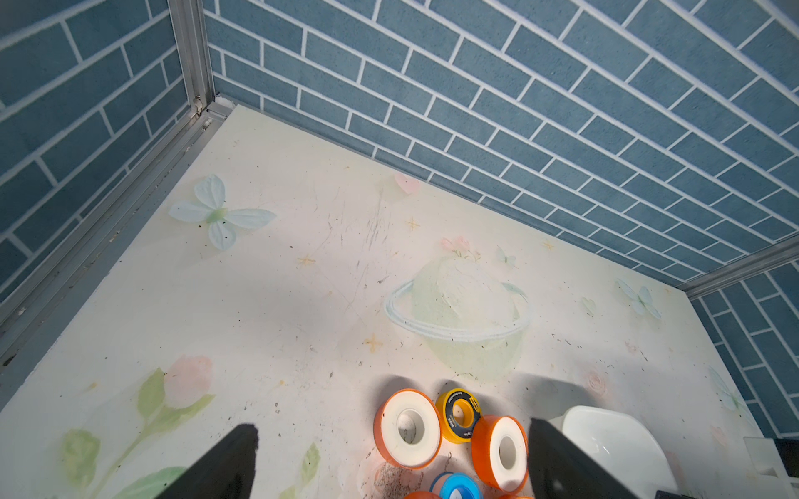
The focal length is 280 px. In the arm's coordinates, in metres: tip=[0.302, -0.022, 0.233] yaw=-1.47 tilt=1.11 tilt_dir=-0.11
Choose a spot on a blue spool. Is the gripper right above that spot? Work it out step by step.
Blue spool: pixel (453, 482)
Where the gripper would land: (302, 455)
Offset right in the image ≈ 0.156 m
Offset up in the image ≈ -0.023 m
Image right, in the arm's axes = (cos(yaw), sin(yaw)) = (cos(-1.47), sin(-1.47)) = (0.101, -0.995)
Image up, in the arm's axes = (-sin(yaw), cos(yaw)) = (0.995, 0.101)
Move = offset right · image right + offset up · image up = 0.156 · (0.101, -0.995) + (-0.023) · (0.995, 0.101) = (-0.007, -0.158) m
Goal = tip + move = (0.302, -0.022) + (-0.007, -0.158) = (0.295, -0.180) m
Length of the move = √((-0.007)² + (-0.158)²) = 0.158 m
Lined up (within 0.02 m)? 0.158 ≥ 0.02, so no
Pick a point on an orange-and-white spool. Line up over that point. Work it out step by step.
Orange-and-white spool: pixel (406, 418)
Where the gripper would land: (302, 455)
Offset right in the image ≈ 0.113 m
Offset up in the image ≈ 0.035 m
Image right, in the arm's axes = (cos(yaw), sin(yaw)) = (cos(-1.47), sin(-1.47)) = (0.101, -0.995)
Image up, in the arm's axes = (-sin(yaw), cos(yaw)) = (0.995, 0.101)
Move = offset right · image right + offset up · image up = 0.113 · (0.101, -0.995) + 0.035 · (0.995, 0.101) = (0.046, -0.109) m
Goal = tip + move = (0.302, -0.022) + (0.046, -0.109) = (0.348, -0.131) m
Length of the move = √(0.046² + (-0.109)²) = 0.118 m
Lined up already (within 0.02 m)? 0.118 ≥ 0.02, so no
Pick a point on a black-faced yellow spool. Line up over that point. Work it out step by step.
Black-faced yellow spool: pixel (456, 404)
Where the gripper would land: (302, 455)
Offset right in the image ≈ 0.179 m
Offset up in the image ≈ 0.051 m
Image right, in the arm's axes = (cos(yaw), sin(yaw)) = (cos(-1.47), sin(-1.47)) = (0.101, -0.995)
Image up, in the arm's axes = (-sin(yaw), cos(yaw)) = (0.995, 0.101)
Move = offset right · image right + offset up · image up = 0.179 · (0.101, -0.995) + 0.051 · (0.995, 0.101) = (0.069, -0.173) m
Goal = tip + move = (0.302, -0.022) + (0.069, -0.173) = (0.371, -0.195) m
Length of the move = √(0.069² + (-0.173)²) = 0.186 m
Lined up already (within 0.02 m)? 0.186 ≥ 0.02, so no
